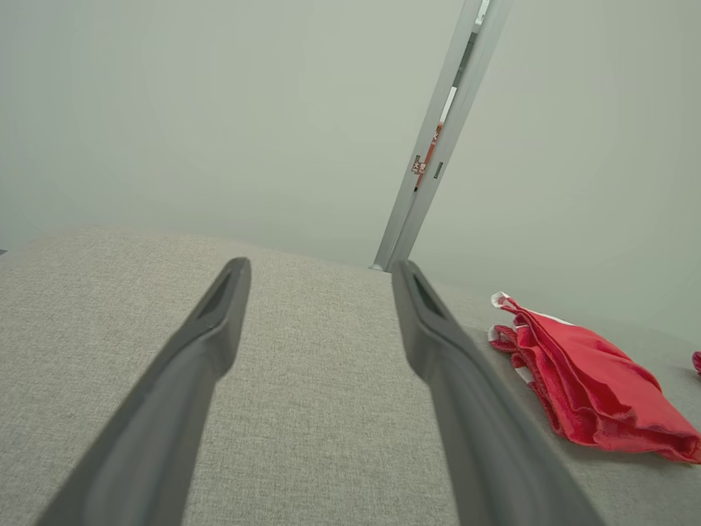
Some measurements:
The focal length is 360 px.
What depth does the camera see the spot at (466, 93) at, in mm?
698 millimeters

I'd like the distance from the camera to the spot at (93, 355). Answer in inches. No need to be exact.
10 inches

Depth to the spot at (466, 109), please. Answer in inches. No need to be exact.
28 inches

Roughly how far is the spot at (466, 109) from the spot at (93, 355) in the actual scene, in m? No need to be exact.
0.73 meters

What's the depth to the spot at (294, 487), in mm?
214 millimeters

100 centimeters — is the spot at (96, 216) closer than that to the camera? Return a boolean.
True

